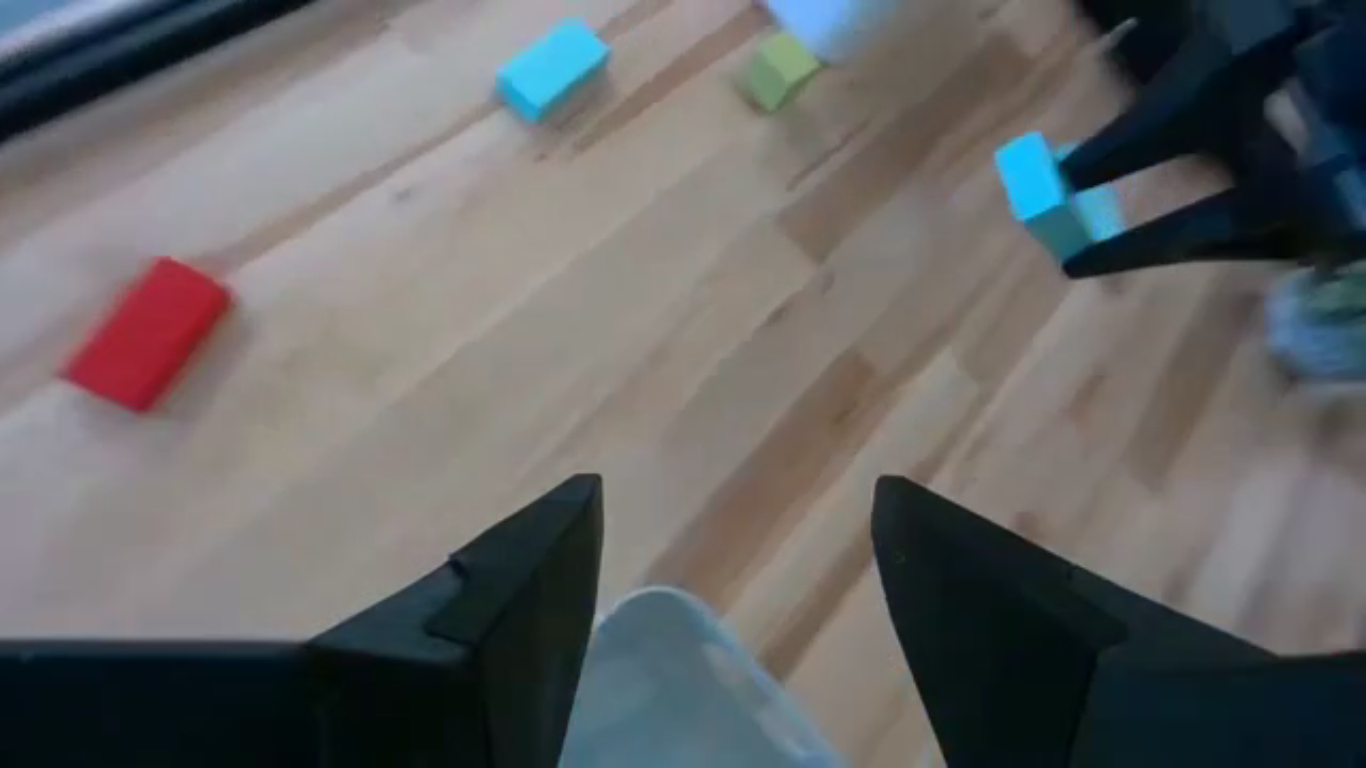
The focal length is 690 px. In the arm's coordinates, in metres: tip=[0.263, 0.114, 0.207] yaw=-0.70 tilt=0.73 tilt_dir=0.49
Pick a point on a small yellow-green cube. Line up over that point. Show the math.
Small yellow-green cube: pixel (784, 65)
Where the gripper would land: (555, 578)
Offset right in the image ≈ 0.109 m
Offset up in the image ≈ 0.291 m
Image right, in the arm's axes = (cos(yaw), sin(yaw)) = (cos(-0.70), sin(-0.70)) = (0.765, -0.644)
Image up, in the arm's axes = (-sin(yaw), cos(yaw)) = (0.644, 0.765)
Move = offset right × image right + offset up × image up = 0.109 × (0.765, -0.644) + 0.291 × (0.644, 0.765) = (0.271, 0.152) m
Target = tip + move = (0.263, 0.114) + (0.271, 0.152) = (0.534, 0.266) m
Length of the move = √(0.271² + 0.152²) = 0.311 m
Lined up already (within 0.02 m)? 0.311 ≥ 0.02, so no
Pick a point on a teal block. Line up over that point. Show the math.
Teal block: pixel (551, 67)
Where the gripper would land: (555, 578)
Offset right in the image ≈ -0.022 m
Offset up in the image ≈ 0.261 m
Image right, in the arm's axes = (cos(yaw), sin(yaw)) = (cos(-0.70), sin(-0.70)) = (0.765, -0.644)
Image up, in the arm's axes = (-sin(yaw), cos(yaw)) = (0.644, 0.765)
Move = offset right × image right + offset up × image up = -0.022 × (0.765, -0.644) + 0.261 × (0.644, 0.765) = (0.151, 0.214) m
Target = tip + move = (0.263, 0.114) + (0.151, 0.214) = (0.414, 0.328) m
Length of the move = √(0.151² + 0.214²) = 0.262 m
Lined up already (within 0.02 m)? 0.262 ≥ 0.02, so no
